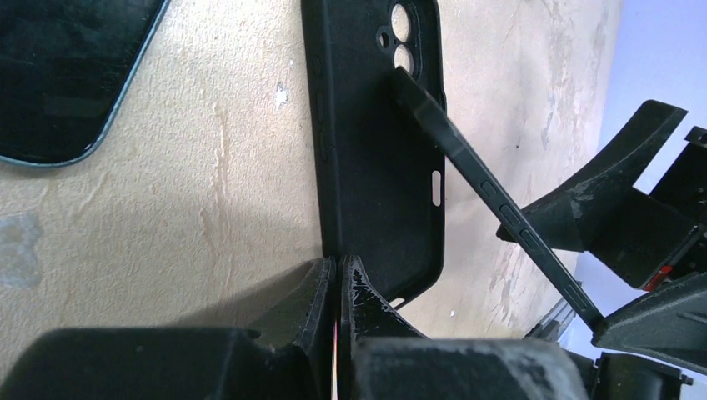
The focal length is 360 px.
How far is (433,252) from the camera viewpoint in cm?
21.5

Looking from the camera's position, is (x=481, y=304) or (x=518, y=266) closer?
(x=481, y=304)

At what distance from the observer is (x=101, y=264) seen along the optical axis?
0.092 m

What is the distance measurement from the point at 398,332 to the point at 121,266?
0.248 ft

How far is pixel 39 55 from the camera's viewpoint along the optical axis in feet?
0.234

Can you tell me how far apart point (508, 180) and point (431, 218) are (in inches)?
5.63

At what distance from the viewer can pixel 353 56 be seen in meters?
0.142

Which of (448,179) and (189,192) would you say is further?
(448,179)

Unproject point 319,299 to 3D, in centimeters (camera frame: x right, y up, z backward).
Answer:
(-1.0, -2.6, -9.5)

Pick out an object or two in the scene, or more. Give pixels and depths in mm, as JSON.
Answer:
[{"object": "black phone case", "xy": [375, 150], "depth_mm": 161}]

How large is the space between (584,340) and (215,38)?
32.44 inches

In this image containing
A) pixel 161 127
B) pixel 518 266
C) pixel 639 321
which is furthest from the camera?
pixel 518 266

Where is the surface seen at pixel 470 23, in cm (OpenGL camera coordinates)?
(6.9, 11.1, -21.9)

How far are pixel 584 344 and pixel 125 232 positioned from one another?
82.6 centimetres

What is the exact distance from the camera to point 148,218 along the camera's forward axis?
0.099 m

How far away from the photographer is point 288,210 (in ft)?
0.445

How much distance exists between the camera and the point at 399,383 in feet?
0.099

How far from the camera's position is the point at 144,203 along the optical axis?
98 millimetres
